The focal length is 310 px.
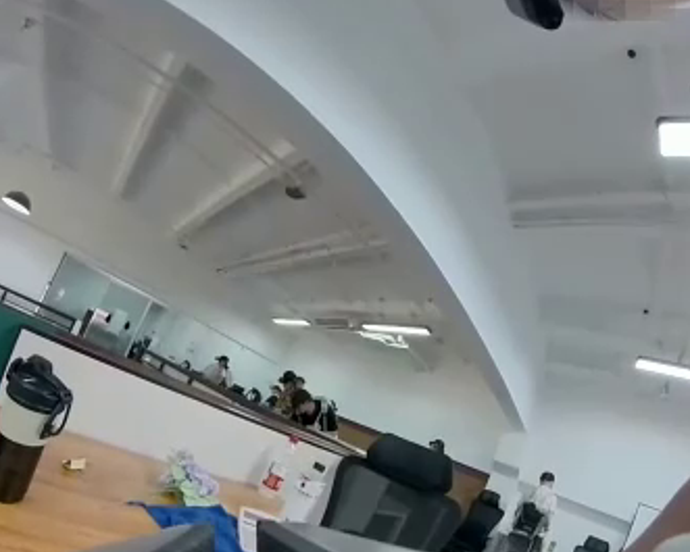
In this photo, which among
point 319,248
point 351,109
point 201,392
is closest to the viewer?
point 201,392

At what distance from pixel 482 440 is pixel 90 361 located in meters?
4.986

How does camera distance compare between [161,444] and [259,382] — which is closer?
[161,444]

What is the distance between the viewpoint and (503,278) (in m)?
2.858

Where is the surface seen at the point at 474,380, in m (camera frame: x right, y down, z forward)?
(2.048, 1.472, 4.810)

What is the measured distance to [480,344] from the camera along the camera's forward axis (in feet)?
8.388

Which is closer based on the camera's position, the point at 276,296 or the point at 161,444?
the point at 161,444

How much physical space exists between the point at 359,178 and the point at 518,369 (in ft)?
9.170

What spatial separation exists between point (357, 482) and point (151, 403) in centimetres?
89.7

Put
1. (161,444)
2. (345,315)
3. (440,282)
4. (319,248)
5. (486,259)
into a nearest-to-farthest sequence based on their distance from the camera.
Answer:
(161,444) → (440,282) → (486,259) → (319,248) → (345,315)

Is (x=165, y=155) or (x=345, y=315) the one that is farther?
(x=345, y=315)

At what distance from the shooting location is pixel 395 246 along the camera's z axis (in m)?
1.919

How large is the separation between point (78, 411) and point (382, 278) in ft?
14.727

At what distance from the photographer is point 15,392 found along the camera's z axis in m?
0.223

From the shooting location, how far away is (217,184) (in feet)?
13.343

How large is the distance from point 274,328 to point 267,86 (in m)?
5.008

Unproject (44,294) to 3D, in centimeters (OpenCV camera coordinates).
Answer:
(-478.5, -3.1, 364.5)

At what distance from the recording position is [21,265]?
133.23 inches

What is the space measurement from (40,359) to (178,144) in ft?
13.206

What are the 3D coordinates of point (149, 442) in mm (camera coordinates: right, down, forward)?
(-519, 446, 652)

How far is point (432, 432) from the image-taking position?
4.521m

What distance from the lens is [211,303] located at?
549.3 centimetres

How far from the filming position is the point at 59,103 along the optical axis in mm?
2857
